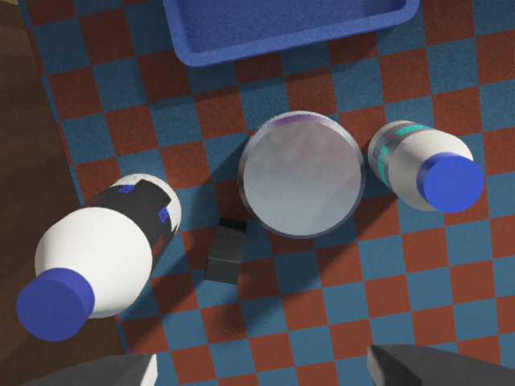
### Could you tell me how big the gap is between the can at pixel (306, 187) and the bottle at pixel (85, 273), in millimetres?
49

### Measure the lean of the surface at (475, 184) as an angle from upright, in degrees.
90

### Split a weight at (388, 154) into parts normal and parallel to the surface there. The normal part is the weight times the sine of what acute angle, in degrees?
0

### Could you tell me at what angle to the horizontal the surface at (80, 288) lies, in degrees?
90

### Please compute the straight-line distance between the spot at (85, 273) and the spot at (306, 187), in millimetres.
148

